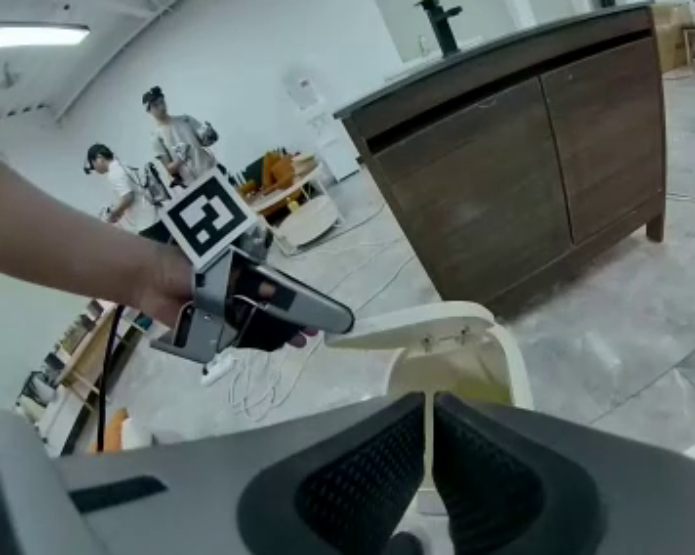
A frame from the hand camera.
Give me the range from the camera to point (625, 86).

390 millimeters

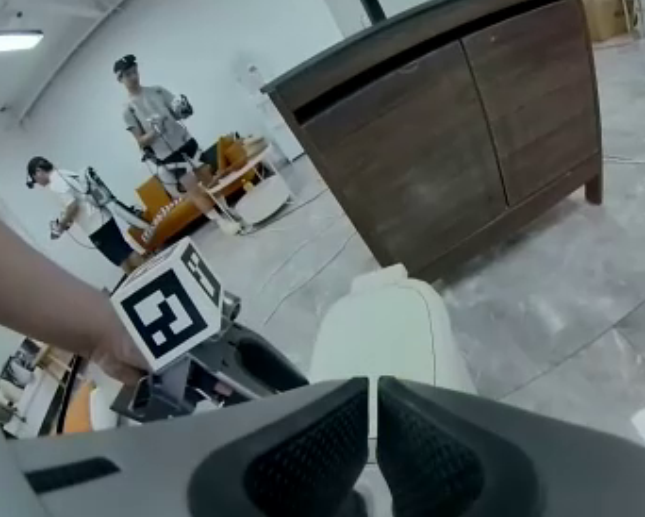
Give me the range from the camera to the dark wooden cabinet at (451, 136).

541 millimeters

